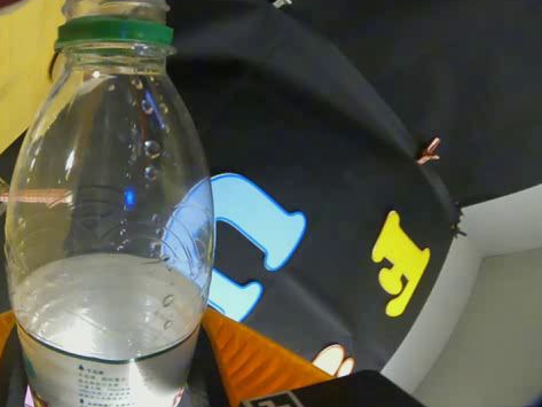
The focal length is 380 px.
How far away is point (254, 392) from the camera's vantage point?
0.320 feet

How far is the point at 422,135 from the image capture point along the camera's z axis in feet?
3.999

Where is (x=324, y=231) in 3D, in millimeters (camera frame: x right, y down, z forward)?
(142, 81, 966)

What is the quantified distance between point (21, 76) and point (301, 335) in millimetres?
871

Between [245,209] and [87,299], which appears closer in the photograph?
[87,299]

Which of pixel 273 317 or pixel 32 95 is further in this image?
pixel 273 317

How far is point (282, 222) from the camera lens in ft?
2.887

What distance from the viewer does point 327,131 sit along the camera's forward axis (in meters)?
1.020

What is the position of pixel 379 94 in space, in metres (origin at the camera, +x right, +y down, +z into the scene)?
(0.368, -0.359, 1.115)

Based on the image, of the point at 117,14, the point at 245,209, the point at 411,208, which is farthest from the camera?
the point at 411,208

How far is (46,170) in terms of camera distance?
0.081 metres

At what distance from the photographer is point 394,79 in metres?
1.050

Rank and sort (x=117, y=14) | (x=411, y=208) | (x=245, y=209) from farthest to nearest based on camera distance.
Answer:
(x=411, y=208) > (x=245, y=209) > (x=117, y=14)

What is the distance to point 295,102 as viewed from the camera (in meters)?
0.966

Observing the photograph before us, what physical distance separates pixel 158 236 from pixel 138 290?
1.8cm

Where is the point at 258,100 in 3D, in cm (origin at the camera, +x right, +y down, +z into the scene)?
(-2.1, -28.3, 89.2)

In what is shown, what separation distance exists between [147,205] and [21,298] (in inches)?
1.98

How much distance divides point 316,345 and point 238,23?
96.1 centimetres

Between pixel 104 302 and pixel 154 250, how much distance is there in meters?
0.021

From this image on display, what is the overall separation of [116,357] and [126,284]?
0.085 ft

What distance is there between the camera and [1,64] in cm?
31.6

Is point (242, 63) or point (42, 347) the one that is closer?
point (42, 347)

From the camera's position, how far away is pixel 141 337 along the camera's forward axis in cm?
9.5
